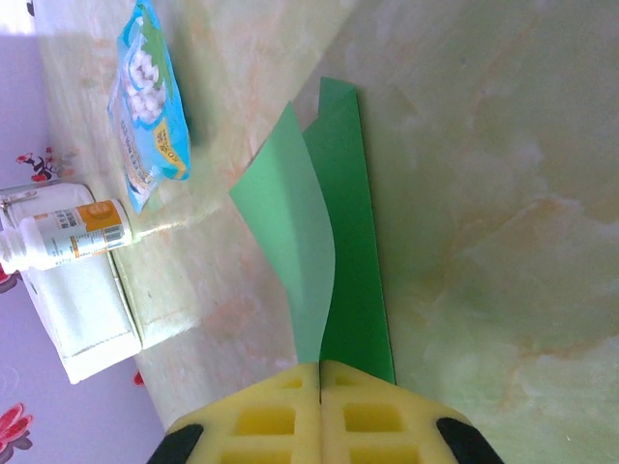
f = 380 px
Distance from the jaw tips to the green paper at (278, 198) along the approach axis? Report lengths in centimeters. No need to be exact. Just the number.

8

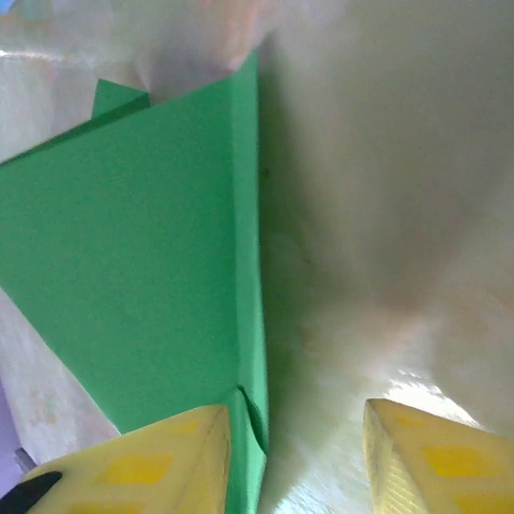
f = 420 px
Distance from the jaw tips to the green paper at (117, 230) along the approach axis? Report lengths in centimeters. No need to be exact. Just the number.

4

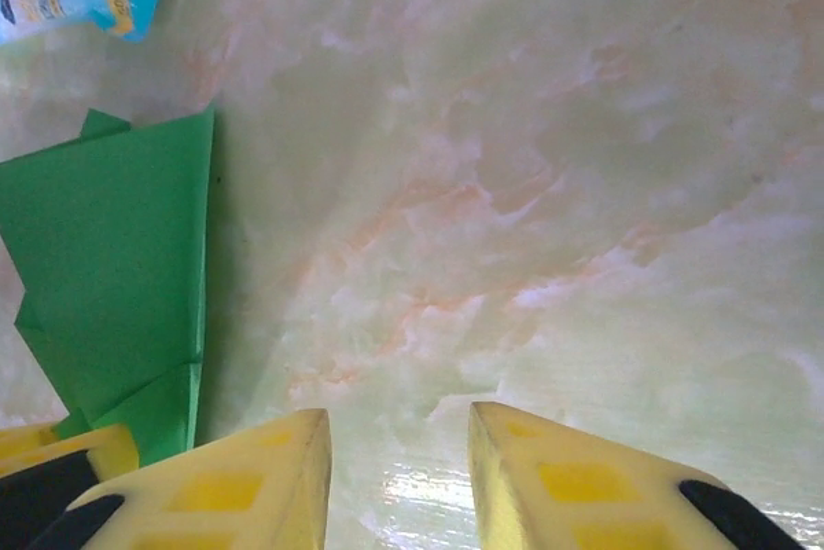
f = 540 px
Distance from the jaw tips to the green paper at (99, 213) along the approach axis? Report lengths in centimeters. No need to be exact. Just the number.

11

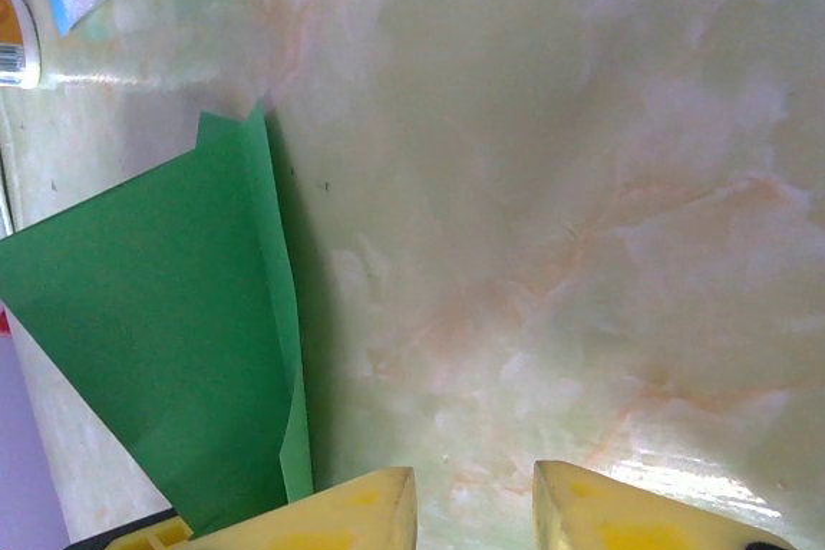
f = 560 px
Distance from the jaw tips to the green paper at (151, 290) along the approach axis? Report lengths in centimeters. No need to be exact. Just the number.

7

